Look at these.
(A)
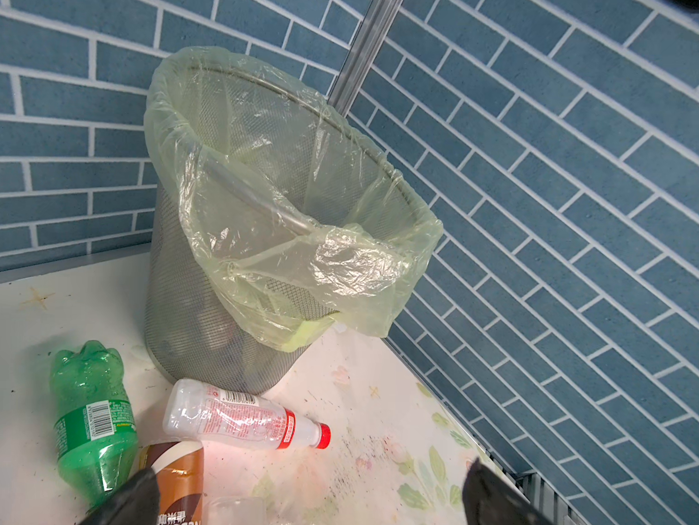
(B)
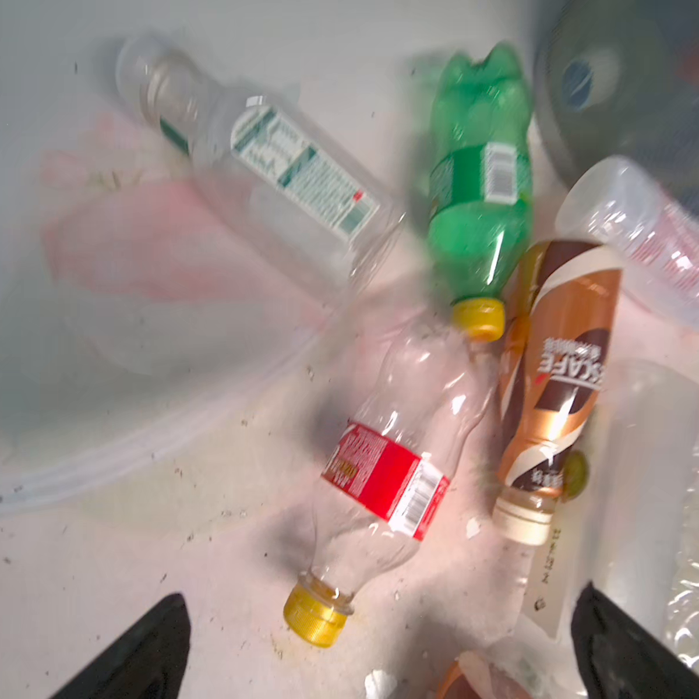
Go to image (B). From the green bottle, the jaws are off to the left as seen in the photo.
